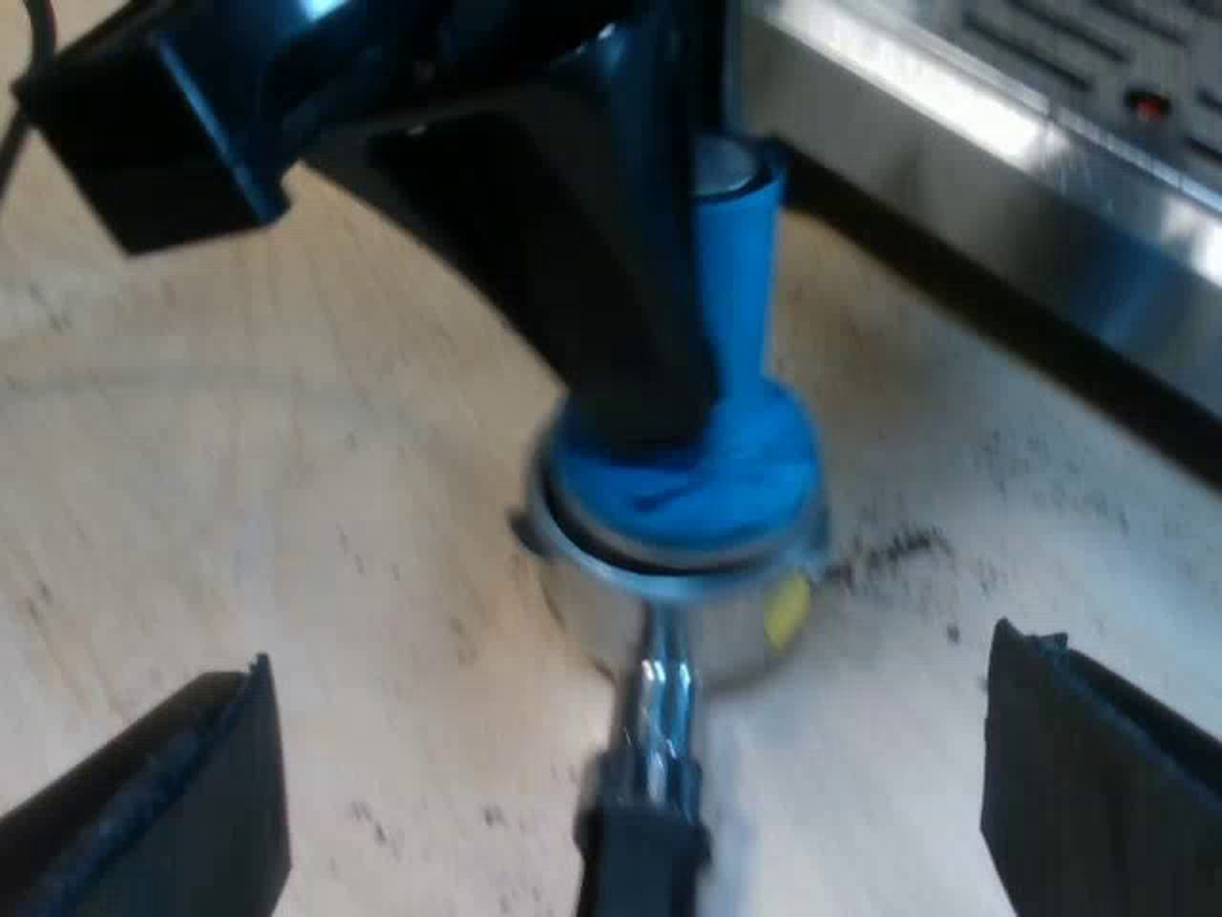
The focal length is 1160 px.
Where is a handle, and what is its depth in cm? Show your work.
Position in the image: (642, 851)
Edges: (585, 861), (707, 861)
Apparent span = 707 - 585 = 122 px
Actual span ~ 2.1 cm
Distance = focal length * actual span / apparent span = 1160 * 2.1 / 122 = 20.0 cm
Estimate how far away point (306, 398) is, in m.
0.30
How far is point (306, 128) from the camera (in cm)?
12.1
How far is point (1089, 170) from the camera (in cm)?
26.0
